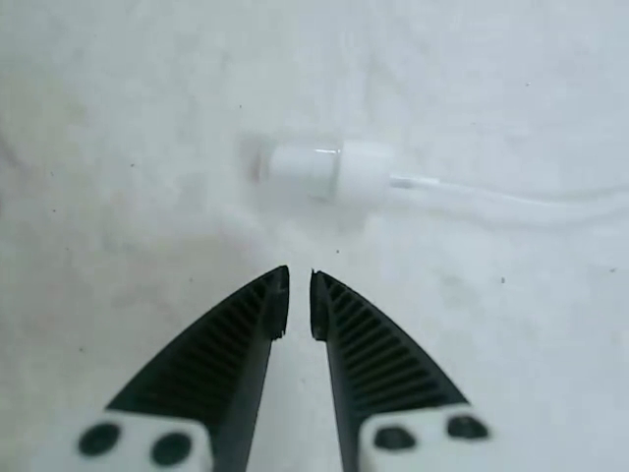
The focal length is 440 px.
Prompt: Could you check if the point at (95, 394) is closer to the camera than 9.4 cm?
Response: No.

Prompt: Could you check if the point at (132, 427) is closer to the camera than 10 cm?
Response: Yes.

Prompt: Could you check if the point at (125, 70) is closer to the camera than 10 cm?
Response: No.

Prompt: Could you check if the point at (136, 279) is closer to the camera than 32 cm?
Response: Yes.

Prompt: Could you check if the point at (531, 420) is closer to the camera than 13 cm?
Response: No.

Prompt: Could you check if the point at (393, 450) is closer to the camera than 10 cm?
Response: Yes.

